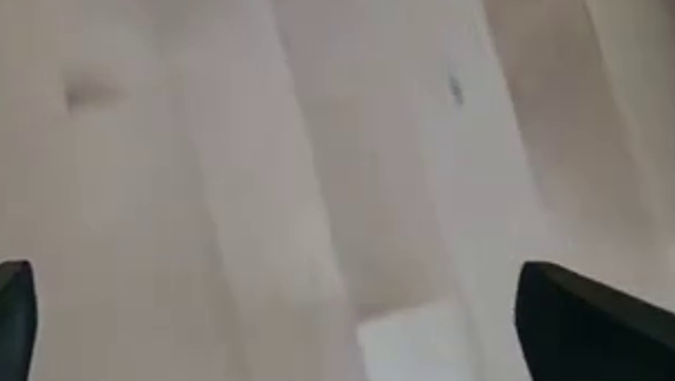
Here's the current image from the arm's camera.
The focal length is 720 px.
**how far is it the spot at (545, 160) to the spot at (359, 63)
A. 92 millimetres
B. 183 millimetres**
A

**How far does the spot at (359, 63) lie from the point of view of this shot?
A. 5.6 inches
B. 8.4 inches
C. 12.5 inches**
C

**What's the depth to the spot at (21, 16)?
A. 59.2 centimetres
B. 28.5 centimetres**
B

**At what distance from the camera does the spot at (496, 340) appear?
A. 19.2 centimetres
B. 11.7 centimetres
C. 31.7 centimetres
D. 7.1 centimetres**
C

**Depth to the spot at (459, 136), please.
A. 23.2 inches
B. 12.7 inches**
B

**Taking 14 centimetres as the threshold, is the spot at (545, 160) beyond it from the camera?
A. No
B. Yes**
B

